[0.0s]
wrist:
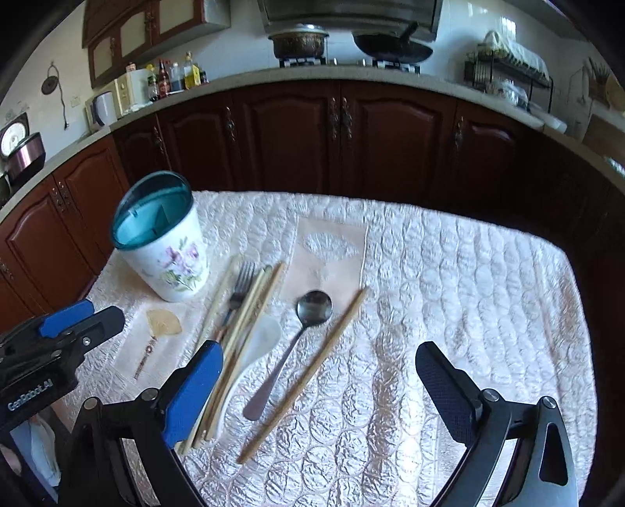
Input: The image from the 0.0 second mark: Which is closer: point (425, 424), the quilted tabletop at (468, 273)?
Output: That would be point (425, 424).
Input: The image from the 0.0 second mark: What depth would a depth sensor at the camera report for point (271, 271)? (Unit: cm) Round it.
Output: 31 cm, roughly.
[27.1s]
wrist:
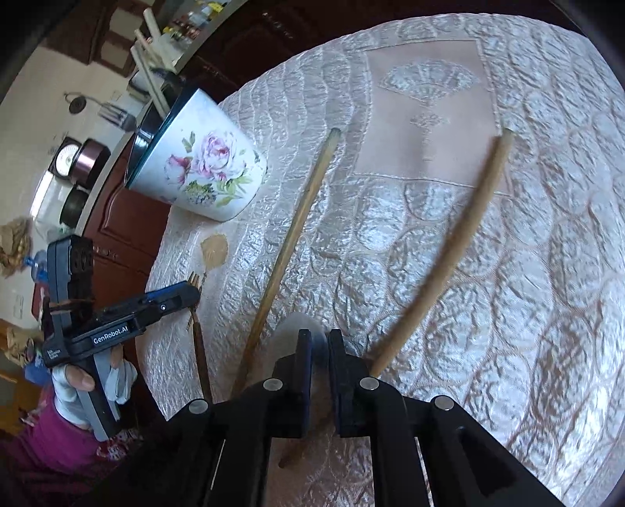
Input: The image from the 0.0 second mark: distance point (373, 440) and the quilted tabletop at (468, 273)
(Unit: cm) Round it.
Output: Roughly 24 cm.
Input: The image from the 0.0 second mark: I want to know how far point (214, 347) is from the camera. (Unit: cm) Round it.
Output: About 10 cm.
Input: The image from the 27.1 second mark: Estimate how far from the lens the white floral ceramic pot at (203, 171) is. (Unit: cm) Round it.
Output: Looks like 17 cm.
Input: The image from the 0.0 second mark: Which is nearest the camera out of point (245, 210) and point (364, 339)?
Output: Closer: point (364, 339)
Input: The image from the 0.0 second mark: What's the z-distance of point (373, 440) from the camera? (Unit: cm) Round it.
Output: Approximately 17 cm.
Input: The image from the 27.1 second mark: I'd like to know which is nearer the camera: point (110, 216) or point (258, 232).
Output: Point (258, 232) is the nearer one.
